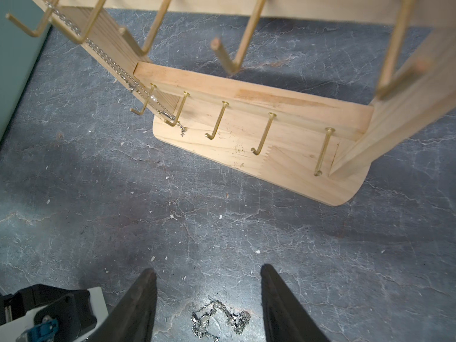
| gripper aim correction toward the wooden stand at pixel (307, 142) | right: 107 millimetres, up: 18 millimetres |
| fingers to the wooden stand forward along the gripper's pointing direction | 144 millimetres |
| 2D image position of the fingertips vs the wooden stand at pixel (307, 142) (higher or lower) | lower |
